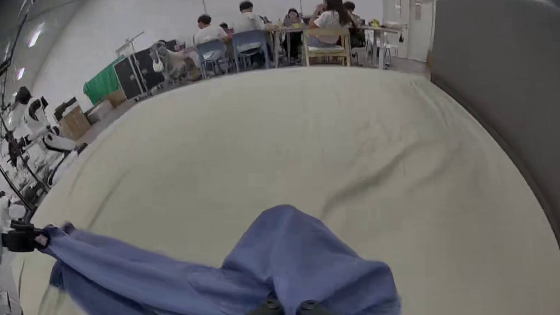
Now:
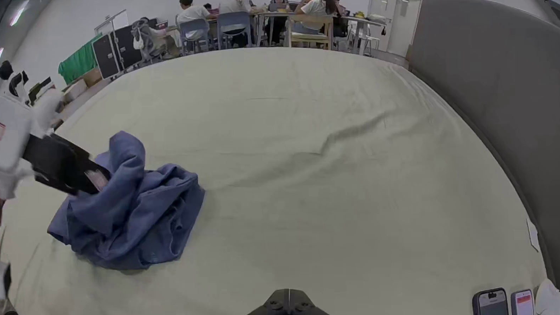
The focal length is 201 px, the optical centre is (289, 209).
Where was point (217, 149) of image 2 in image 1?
[208, 217]
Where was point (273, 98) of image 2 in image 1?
[276, 140]
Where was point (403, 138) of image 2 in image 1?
[428, 187]
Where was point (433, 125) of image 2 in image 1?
[464, 157]
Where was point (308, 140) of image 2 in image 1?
[308, 205]
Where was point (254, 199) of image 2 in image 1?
hidden
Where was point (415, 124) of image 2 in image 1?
[443, 160]
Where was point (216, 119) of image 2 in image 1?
[212, 173]
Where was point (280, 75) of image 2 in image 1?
[288, 105]
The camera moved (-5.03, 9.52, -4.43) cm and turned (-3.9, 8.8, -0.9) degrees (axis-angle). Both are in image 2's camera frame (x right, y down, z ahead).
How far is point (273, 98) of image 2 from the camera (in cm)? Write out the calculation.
Match in image 1: (276, 140)
Lens distortion: too large to triangulate
Depth by eye ≈ 45.2 cm
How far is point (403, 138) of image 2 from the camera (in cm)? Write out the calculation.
Match in image 1: (428, 187)
Lens distortion: too large to triangulate
Depth by eye ≈ 36.9 cm
